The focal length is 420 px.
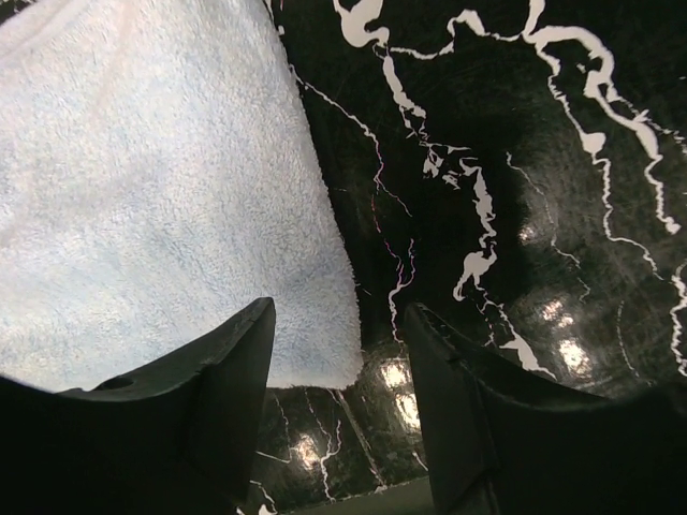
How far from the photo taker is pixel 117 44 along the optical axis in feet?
0.535

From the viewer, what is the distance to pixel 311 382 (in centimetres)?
16.3

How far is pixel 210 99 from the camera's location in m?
0.152

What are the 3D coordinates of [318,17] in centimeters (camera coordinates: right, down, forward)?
(-1.0, -9.2, 15.6)

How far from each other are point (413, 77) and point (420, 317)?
0.286ft

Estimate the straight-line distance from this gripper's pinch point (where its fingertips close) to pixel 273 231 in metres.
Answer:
0.040

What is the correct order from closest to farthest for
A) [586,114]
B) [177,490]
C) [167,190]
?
[177,490], [586,114], [167,190]

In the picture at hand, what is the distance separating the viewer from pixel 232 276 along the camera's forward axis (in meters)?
0.163

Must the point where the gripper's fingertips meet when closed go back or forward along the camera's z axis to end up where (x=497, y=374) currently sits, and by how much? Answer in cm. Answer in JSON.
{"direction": "back", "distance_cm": 6.6}

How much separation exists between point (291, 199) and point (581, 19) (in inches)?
4.46

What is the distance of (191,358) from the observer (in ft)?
0.296

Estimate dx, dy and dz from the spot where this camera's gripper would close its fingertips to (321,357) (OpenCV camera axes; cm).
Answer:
(-0.7, 1.7, 1.0)

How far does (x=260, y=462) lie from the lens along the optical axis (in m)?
0.202

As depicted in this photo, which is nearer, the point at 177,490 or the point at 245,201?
the point at 177,490

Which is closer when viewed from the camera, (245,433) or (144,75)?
(245,433)

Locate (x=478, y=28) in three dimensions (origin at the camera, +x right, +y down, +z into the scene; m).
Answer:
(0.046, -0.080, 0.143)

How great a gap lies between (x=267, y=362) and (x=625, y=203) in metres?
0.132

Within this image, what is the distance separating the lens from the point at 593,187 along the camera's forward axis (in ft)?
0.468

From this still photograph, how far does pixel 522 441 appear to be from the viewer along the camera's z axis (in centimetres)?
5.6

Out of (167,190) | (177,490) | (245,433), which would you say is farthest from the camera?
(167,190)

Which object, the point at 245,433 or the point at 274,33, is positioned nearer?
the point at 245,433

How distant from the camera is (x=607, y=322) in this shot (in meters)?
0.150

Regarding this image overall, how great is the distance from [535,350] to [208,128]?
0.148 metres

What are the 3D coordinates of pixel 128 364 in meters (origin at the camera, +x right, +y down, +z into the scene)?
(-0.097, 0.046, 0.187)

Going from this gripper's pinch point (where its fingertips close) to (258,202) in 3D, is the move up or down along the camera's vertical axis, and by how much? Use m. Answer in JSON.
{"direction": "up", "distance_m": 0.041}

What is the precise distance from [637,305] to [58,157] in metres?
0.235

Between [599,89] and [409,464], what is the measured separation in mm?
162
